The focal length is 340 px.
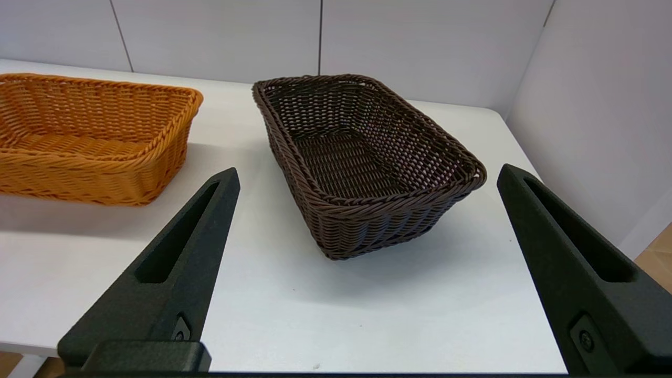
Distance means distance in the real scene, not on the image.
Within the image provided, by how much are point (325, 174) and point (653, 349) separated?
1.283 feet

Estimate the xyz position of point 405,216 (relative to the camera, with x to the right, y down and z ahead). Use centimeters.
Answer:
(6.2, 2.3, 30.8)

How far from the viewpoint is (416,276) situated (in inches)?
13.20

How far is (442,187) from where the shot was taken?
0.305 metres

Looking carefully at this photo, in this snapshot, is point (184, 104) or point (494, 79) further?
point (494, 79)

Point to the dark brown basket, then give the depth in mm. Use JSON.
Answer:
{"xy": [363, 158], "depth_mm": 475}

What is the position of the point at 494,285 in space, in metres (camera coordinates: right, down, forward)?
(0.156, 0.093, 0.332)

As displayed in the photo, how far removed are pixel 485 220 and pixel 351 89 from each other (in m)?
0.262

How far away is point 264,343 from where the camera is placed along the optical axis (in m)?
0.273

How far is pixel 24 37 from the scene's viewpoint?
0.654m

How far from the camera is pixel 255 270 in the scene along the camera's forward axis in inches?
12.94

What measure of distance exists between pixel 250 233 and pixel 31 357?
0.195 m

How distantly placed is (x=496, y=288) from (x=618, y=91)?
0.290m

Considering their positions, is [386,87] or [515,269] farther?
[386,87]

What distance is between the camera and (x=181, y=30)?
24.36 inches

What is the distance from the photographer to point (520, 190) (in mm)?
108

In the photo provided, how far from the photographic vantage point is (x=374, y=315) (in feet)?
0.979

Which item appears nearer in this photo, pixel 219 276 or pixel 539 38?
pixel 219 276
